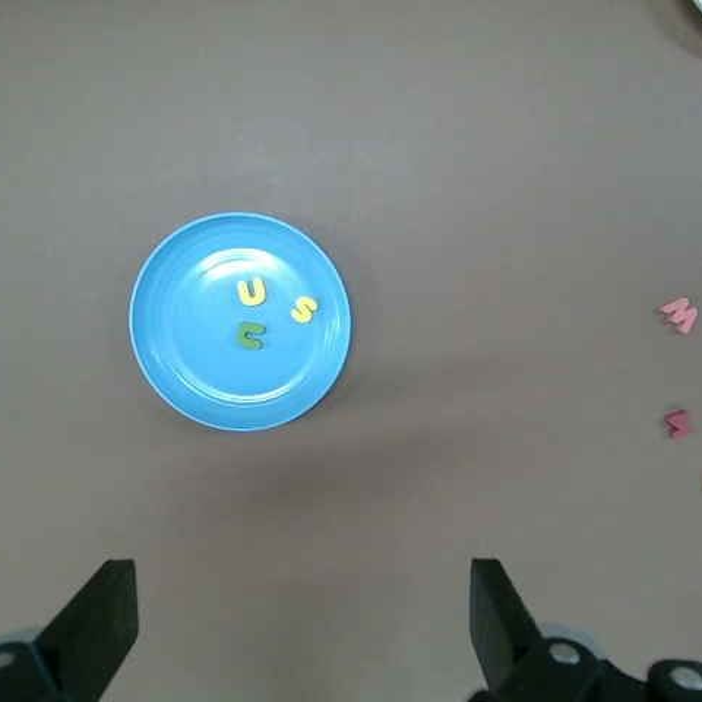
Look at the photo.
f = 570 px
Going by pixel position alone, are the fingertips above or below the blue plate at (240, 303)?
The fingertips appear below the blue plate at (240, 303) in the image.
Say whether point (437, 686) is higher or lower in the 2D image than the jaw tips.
Point (437, 686) is lower in the 2D image.
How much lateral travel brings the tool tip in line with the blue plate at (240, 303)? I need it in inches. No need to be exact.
Roughly 3 in left.
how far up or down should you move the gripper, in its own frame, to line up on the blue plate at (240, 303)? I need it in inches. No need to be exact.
It's 3 in up.
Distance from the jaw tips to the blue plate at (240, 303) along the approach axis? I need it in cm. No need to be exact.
About 37 cm, forward only.
